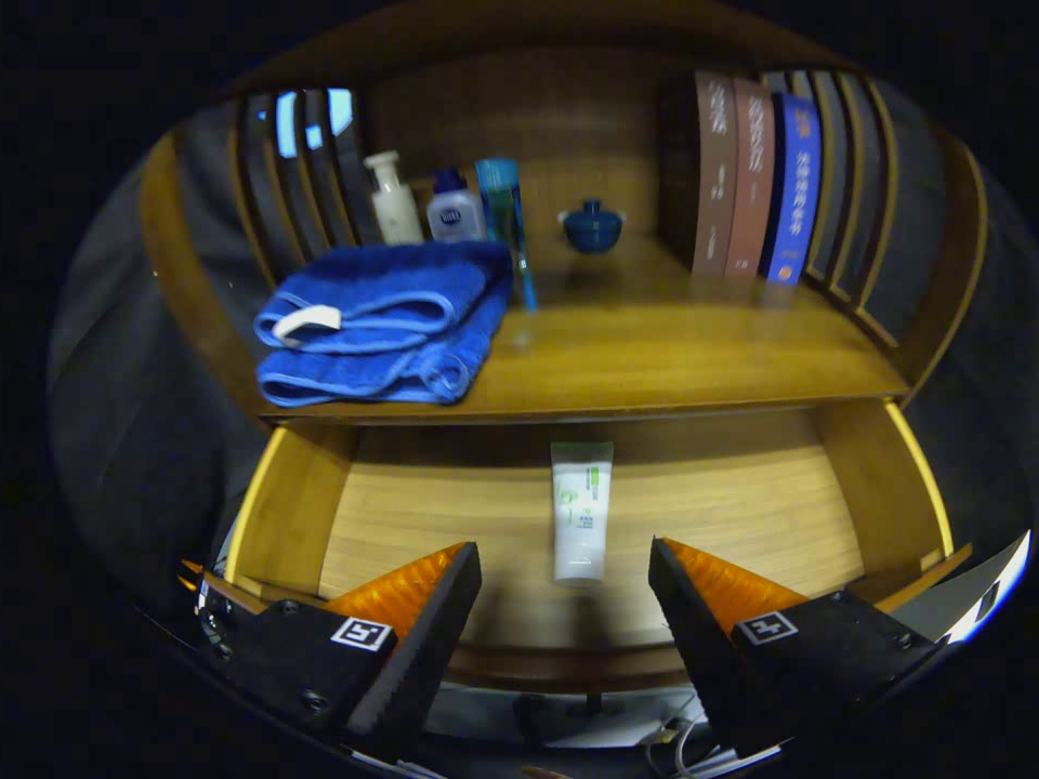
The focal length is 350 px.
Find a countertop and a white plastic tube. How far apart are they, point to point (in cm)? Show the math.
Countertop: pixel (686, 346), depth ≈ 23.3 cm
White plastic tube: pixel (581, 512), depth ≈ 25.5 cm
Difference in the image plane ≈ 15.6 cm
Depth difference = 25.5 - 23.3 = 2.2 cm
Straight-line distance = √(difference in the image plane² + depth difference²) = √(15.6² + 2.2²) = 15.8 cm
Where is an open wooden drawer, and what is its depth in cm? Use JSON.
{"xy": [730, 509], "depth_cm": 25.3}
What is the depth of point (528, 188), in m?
0.374
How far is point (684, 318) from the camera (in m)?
0.261
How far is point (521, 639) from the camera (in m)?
0.200
